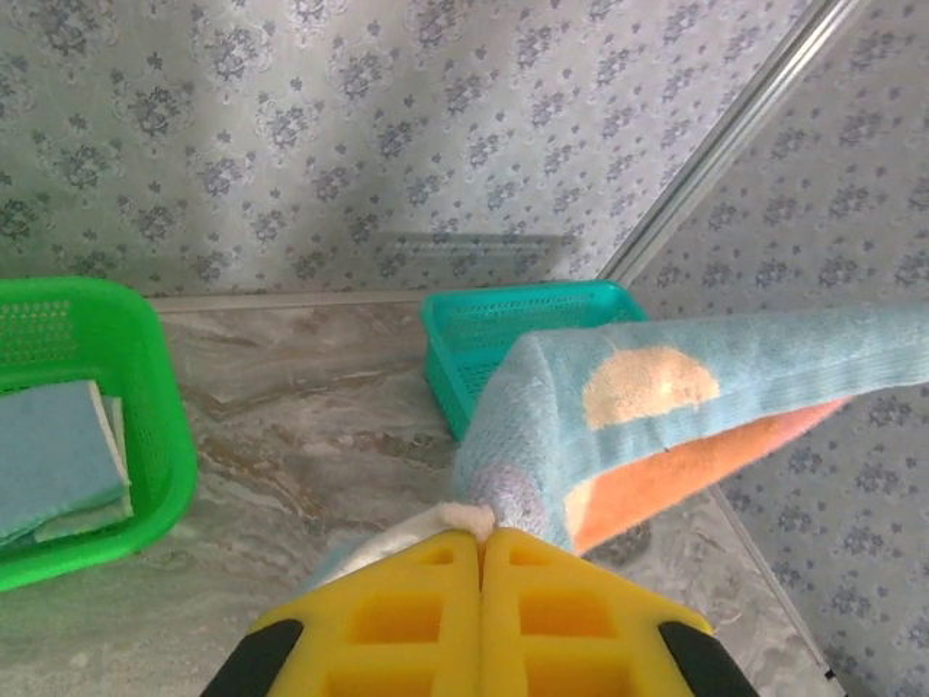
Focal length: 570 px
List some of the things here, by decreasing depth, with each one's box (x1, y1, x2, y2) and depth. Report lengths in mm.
1. teal plastic basket: [421, 280, 647, 440], 741 mm
2. green plastic basket: [0, 277, 197, 591], 526 mm
3. folded blue cloth: [0, 380, 129, 545], 454 mm

